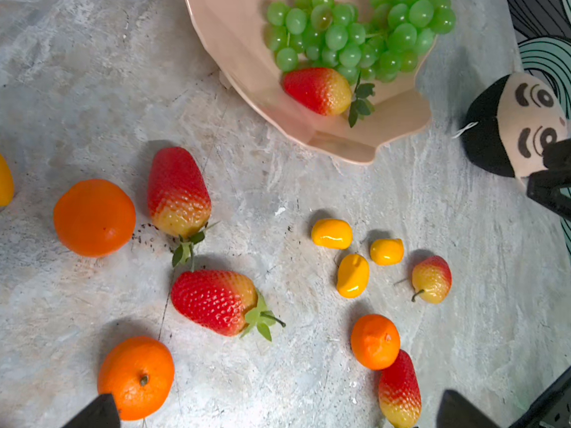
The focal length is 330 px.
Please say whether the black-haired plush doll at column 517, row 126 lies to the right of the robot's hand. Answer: yes
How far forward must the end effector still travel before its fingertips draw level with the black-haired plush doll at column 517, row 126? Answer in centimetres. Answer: 31.1
